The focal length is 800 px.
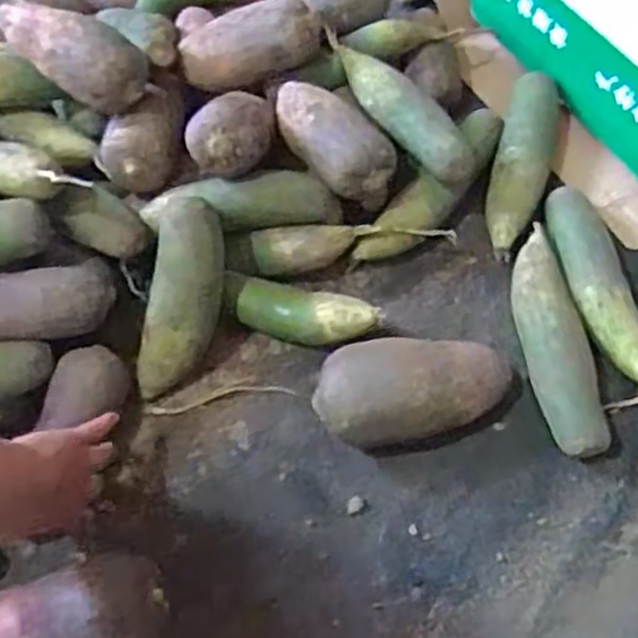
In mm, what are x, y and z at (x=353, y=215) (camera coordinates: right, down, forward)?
(34, -101, 779)

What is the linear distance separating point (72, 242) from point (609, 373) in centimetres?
49.6

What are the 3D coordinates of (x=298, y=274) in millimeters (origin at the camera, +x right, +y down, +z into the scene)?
(-19, -45, 789)

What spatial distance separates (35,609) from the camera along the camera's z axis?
63.3 cm

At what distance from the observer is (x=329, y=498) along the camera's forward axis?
0.71 m

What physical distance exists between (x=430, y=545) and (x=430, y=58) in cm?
48.8

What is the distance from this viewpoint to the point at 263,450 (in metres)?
0.74

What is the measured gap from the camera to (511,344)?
0.76 meters

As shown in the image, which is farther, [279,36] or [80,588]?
[279,36]

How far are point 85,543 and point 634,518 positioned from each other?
45.9 cm

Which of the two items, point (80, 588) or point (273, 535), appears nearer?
point (80, 588)

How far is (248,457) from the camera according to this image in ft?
2.43

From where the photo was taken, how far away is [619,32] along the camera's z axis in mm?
740

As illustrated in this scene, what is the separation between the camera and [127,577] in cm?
66.9

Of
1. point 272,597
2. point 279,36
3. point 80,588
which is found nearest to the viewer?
point 80,588

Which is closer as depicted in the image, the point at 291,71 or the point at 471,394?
the point at 471,394

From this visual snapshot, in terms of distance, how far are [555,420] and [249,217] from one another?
1.095 feet

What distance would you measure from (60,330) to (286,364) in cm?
20.2

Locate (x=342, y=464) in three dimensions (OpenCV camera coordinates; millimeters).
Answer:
(22, 125, 723)

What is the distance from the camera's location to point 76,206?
0.76m

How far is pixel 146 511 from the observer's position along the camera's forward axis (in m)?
0.73

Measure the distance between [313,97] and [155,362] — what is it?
0.933 feet

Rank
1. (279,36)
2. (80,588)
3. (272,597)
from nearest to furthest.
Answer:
1. (80,588)
2. (272,597)
3. (279,36)
